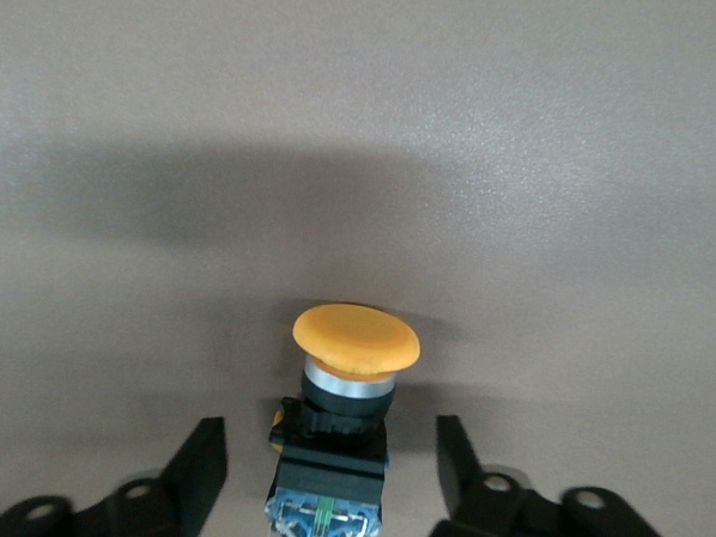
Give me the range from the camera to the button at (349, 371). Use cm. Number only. 13.2
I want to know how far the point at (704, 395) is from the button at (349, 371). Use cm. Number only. 12.8
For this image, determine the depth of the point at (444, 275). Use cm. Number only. 15.4
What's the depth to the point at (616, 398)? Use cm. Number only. 16.1
